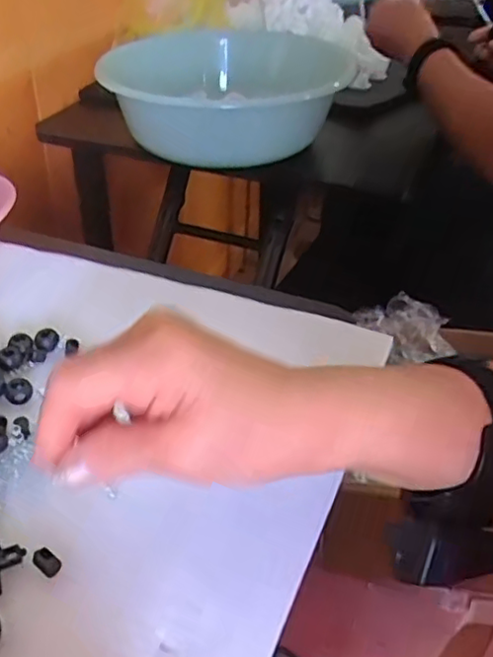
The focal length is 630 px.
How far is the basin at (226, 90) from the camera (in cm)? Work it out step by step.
Edge pixels: (93, 69), (358, 69)
Physical span ≈ 33.2 cm
Span in pixels = 358 - 93 = 265 px
Depth = focal length * physical span / span in pixels = 630 * 33.2 / 265 = 78.9 cm
